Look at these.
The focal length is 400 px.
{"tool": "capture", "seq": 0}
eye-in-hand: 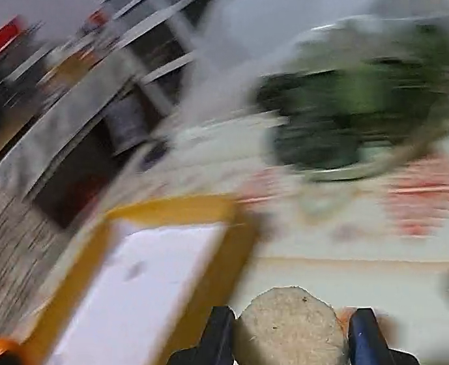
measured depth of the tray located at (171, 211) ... 43.2cm
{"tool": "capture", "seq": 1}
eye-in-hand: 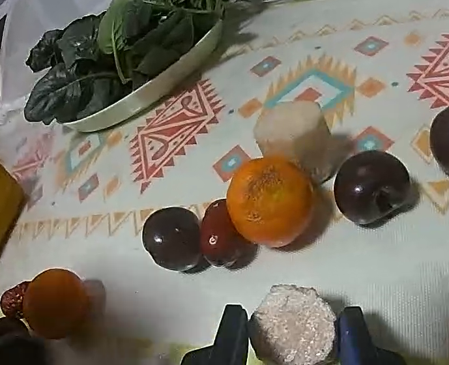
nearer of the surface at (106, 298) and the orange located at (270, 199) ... the orange located at (270, 199)
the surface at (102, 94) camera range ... 29.8cm
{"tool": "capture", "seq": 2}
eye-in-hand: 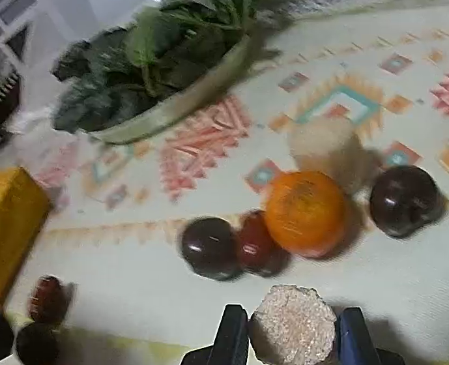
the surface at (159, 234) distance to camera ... 22.1cm
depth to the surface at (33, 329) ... 18.8cm
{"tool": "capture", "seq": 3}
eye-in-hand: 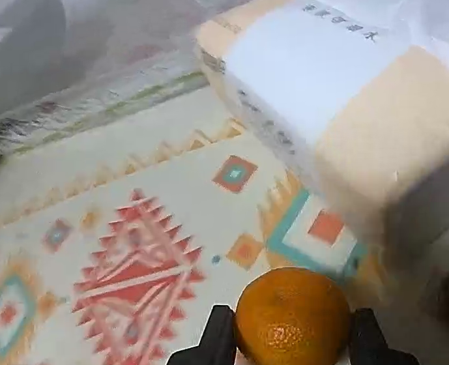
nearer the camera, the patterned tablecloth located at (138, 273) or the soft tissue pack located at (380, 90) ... the soft tissue pack
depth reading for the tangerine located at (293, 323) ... 10.2cm
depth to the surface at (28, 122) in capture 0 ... 145.9cm
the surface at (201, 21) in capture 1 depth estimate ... 28.0cm
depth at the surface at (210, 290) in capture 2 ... 17.7cm
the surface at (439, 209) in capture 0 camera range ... 26.2cm
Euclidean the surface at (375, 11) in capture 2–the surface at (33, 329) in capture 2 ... 33.2cm
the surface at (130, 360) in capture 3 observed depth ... 15.7cm
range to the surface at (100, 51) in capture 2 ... 31.6cm
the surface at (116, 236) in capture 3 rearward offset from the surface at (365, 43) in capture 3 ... 7.8cm
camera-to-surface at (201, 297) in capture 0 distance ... 29.9cm
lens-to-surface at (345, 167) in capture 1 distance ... 14.2cm
